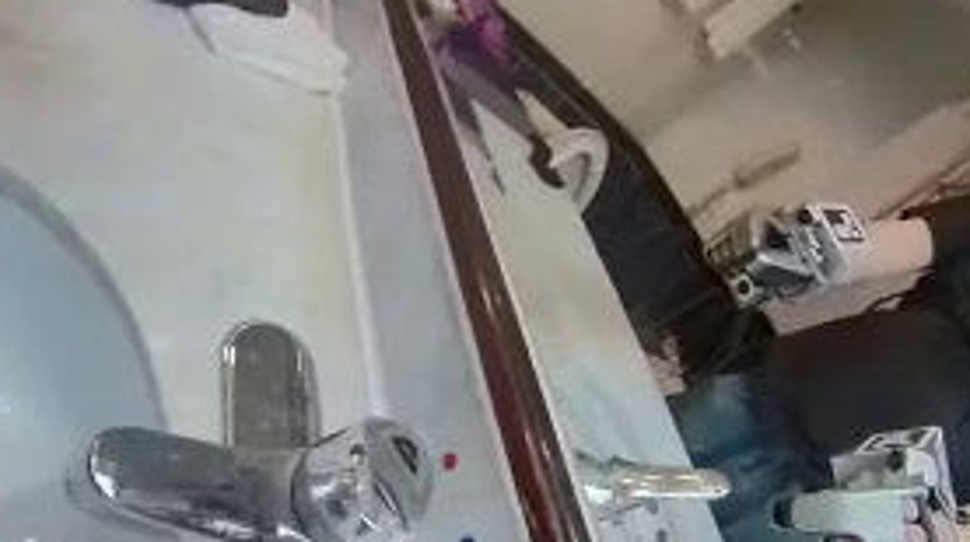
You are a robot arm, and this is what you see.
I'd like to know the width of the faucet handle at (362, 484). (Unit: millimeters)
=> 62
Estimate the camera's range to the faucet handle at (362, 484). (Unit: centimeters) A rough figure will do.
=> 21
